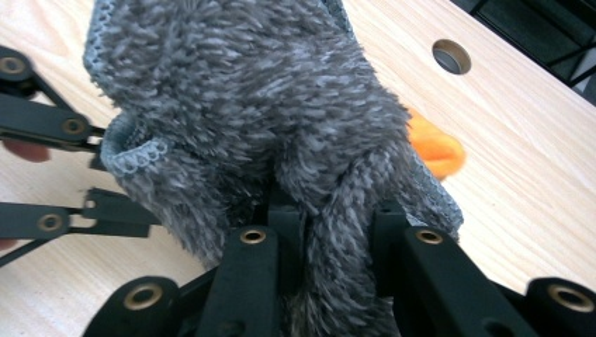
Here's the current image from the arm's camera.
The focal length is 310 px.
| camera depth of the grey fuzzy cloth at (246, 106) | 0.072 meters |
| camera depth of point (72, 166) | 0.214 meters |
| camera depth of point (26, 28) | 0.242 meters |
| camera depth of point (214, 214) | 0.082 meters |
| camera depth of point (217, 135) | 0.076 meters |
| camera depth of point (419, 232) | 0.073 meters |
